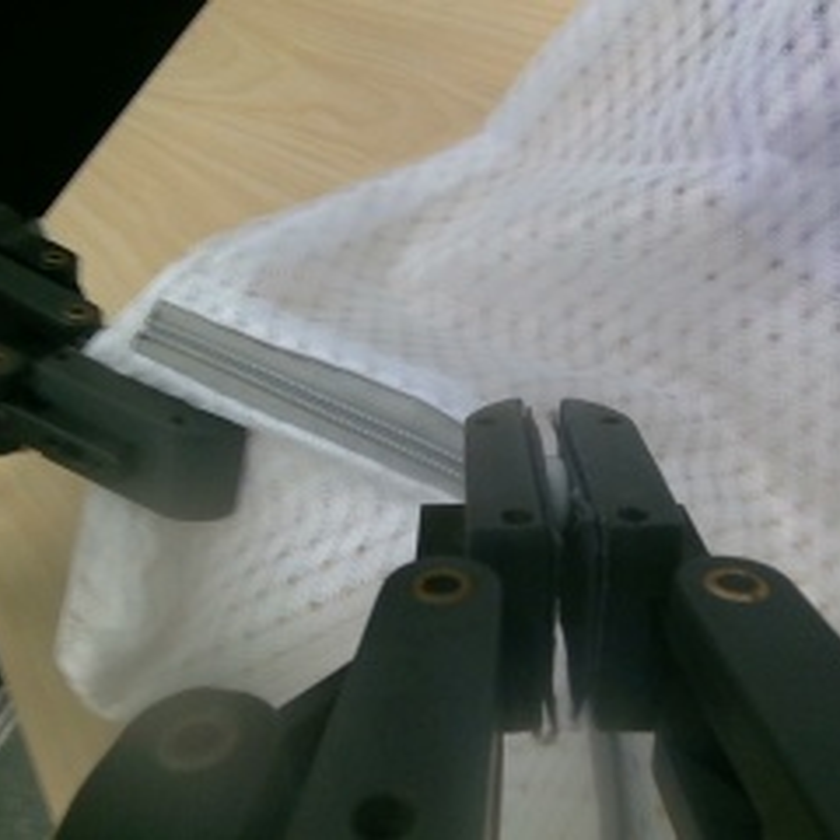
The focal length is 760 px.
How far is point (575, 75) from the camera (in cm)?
19.7
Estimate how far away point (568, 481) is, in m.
0.088
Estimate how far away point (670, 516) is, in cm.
7.5
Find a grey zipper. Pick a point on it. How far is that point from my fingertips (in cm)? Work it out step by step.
Where the fingertips would meet: pixel (535, 463), depth ~ 11.2 cm
Grey zipper: pixel (313, 393), depth ~ 12.6 cm
Forward = object depth - fingertip depth = 12.6 - 11.2 = 1.4 cm
Right of the fingertips ~ -3.6 cm
Down from the fingertips ~ -1.1 cm
Straight-line distance = sqrt(forward**2 + right**2 + down**2) = sqrt(1.4**2 + (-3.6)**2 + (-1.1)**2) = 4.0 cm
